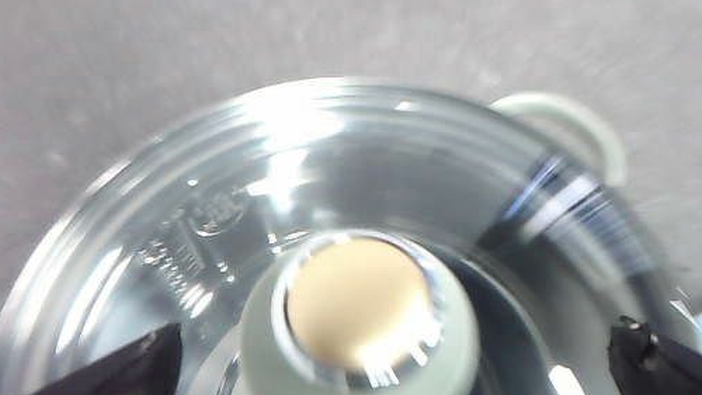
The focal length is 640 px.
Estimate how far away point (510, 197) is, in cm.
28.4
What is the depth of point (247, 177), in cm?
27.9
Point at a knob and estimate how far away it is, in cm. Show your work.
Position in the image: (358, 335)
Opposite edges: (317, 253), (404, 361)
Size in pixels = sqrt((404 - 317)^2 + (361 - 253)^2) = 139 px
Real size ≈ 3.8 cm
Distance from the camera = focal length * real size / size in pixels = 640 * 3.8 / 139 = 17.5 cm
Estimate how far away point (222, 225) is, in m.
0.278
